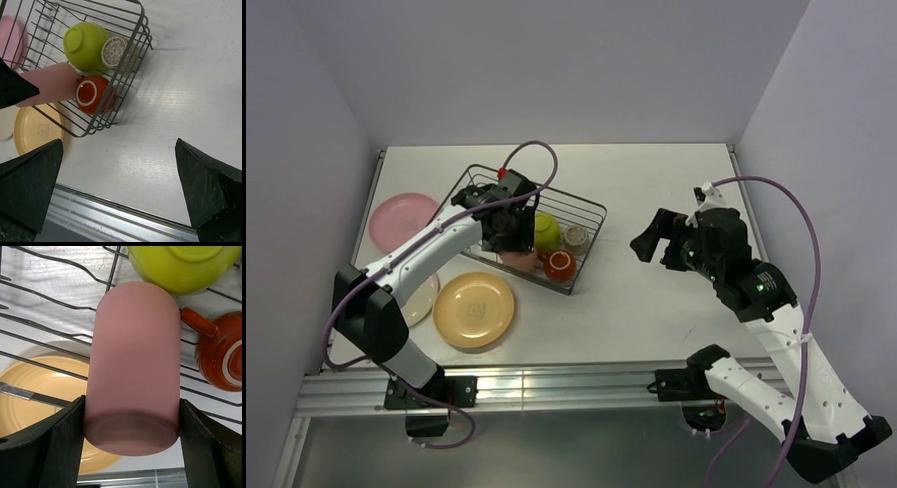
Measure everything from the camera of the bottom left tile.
Question: What distance is the salmon-pink tumbler at 135,365 from the robot's fingertips?
a) 2.1 inches b) 1.4 inches c) 4.9 inches d) 3.2 inches
Answer: b) 1.4 inches

